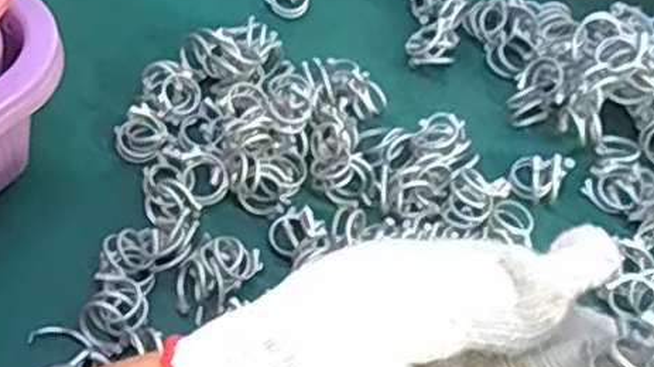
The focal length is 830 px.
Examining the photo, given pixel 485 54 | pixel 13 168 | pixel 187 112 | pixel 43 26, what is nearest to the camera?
pixel 43 26

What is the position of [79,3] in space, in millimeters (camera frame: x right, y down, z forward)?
(-141, -103, 466)

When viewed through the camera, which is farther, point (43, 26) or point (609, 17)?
point (609, 17)

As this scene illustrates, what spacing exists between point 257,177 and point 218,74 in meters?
0.077

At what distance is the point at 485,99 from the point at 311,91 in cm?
10.1

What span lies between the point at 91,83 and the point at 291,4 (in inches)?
4.92

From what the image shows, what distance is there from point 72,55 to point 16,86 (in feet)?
0.418

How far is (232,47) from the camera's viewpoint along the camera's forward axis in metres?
0.441

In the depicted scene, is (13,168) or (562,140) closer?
(13,168)

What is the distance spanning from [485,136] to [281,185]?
114mm

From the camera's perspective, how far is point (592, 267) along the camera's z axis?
0.731ft

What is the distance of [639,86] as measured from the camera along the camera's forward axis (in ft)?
1.367

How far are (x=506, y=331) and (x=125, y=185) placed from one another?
0.235 metres

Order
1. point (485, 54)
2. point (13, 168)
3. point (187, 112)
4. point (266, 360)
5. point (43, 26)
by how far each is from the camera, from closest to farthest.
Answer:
point (266, 360), point (43, 26), point (13, 168), point (187, 112), point (485, 54)

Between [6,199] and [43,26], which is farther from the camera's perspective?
[6,199]

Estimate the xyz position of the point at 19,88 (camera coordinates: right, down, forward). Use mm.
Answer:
(-121, -37, 320)

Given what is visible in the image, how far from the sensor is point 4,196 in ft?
1.292

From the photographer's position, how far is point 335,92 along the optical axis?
1.423 feet

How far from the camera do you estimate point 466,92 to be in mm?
456

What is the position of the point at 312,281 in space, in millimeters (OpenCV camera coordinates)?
(-4, 30, 257)

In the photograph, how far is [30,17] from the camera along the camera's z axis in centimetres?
33.0

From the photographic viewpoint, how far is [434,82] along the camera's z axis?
1.501 ft

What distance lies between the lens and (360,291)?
0.829 feet
